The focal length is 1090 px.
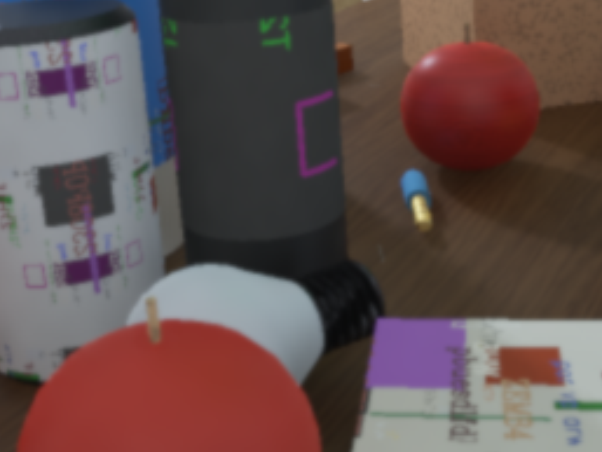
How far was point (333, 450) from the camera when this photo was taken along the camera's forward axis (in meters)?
0.323

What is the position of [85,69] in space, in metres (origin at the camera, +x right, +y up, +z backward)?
(-0.066, 0.048, -0.332)

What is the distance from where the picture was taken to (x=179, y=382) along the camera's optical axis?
0.236 meters

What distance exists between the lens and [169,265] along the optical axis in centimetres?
46.0

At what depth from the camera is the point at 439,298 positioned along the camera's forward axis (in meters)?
0.414

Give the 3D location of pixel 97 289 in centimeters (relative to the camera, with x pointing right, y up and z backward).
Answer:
(-6.6, -2.0, -35.5)

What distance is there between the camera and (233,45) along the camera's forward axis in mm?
348

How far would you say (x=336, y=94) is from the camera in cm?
37.6

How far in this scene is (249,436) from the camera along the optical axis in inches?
9.23

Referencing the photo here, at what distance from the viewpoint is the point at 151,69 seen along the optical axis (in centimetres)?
44.4

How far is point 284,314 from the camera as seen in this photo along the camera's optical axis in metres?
0.317
